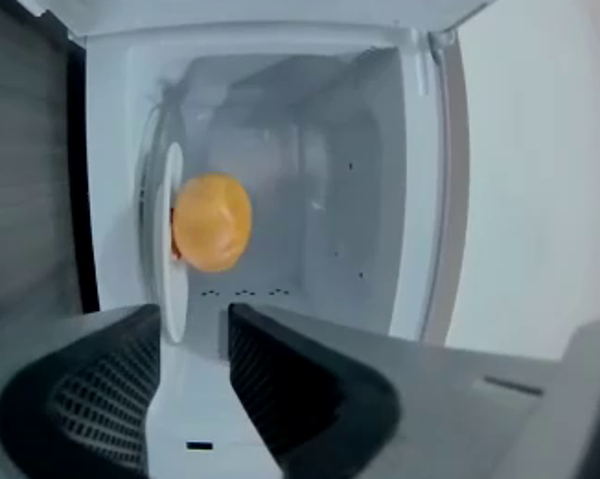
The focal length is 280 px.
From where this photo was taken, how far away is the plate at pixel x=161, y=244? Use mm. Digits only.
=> 160
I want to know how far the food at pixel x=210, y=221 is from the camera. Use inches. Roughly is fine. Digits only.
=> 7
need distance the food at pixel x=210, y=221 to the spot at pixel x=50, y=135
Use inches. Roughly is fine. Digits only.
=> 5
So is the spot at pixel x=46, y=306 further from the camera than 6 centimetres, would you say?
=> Yes
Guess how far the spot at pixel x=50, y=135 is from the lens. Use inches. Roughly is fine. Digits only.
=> 4
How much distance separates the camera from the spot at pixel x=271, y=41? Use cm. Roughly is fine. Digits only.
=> 15
